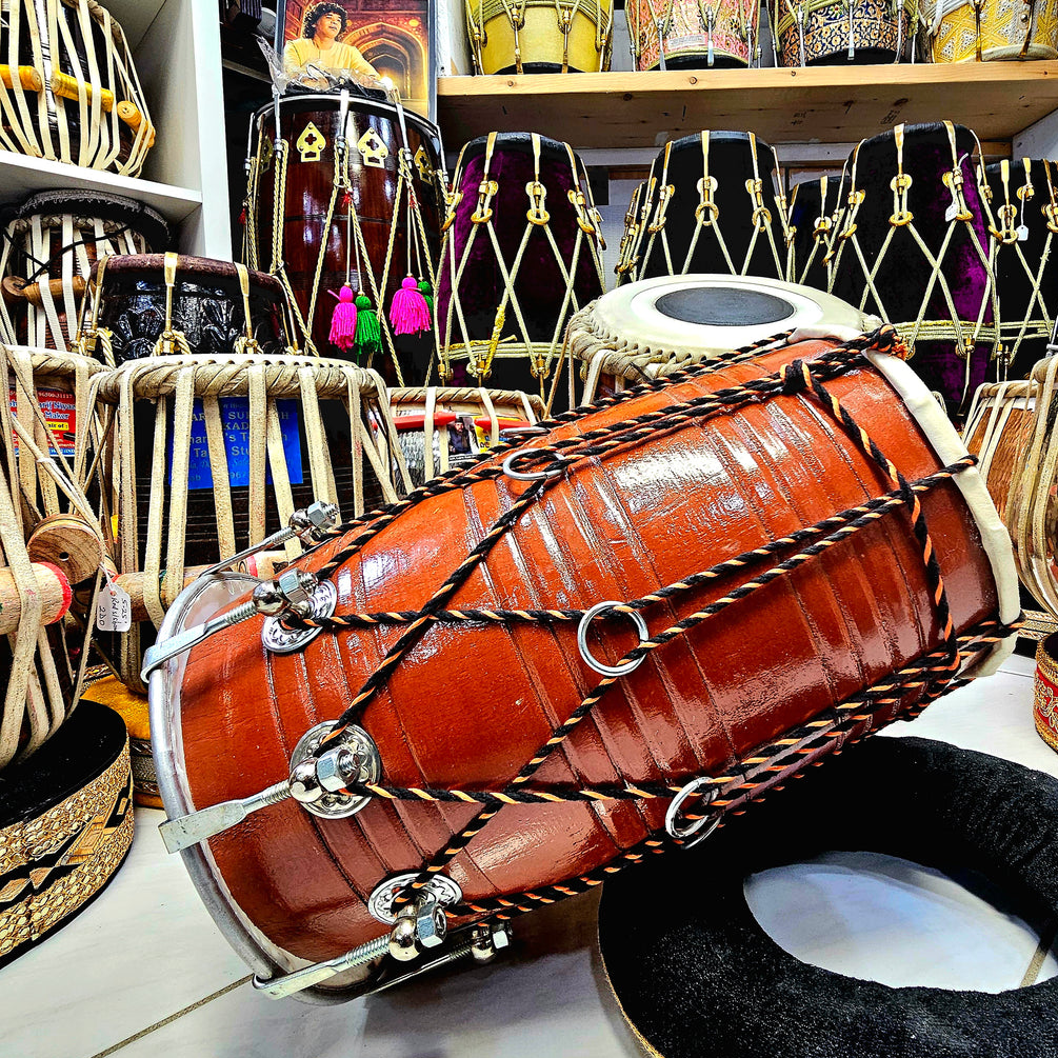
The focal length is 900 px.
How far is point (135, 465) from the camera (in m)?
0.91
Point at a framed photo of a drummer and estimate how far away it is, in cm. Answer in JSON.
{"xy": [359, 41], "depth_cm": 147.1}
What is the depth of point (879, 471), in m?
0.60
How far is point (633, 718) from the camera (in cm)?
57.4
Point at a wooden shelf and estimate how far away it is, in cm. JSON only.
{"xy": [766, 100], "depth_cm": 158.3}
